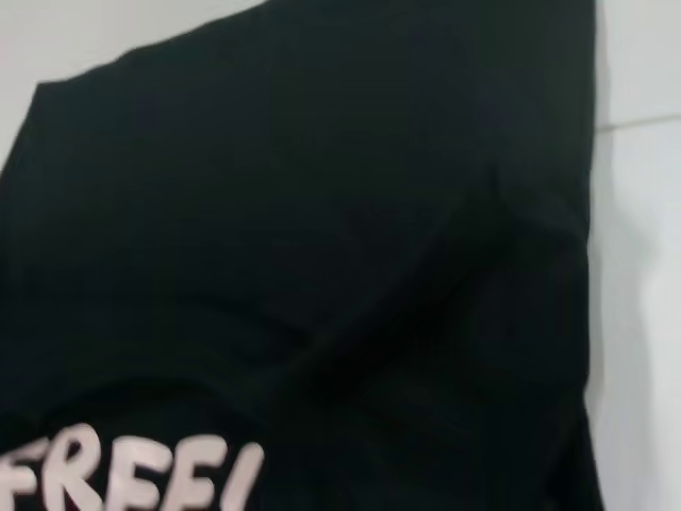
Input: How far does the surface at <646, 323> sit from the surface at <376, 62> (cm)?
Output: About 25.2 cm
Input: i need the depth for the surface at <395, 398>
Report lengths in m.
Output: About 0.306 m
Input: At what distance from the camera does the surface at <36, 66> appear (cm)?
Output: About 71.6 cm
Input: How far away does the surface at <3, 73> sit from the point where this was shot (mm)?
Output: About 751 mm
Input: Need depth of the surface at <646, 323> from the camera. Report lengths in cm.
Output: About 27.9 cm
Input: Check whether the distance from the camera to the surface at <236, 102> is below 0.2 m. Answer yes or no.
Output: No
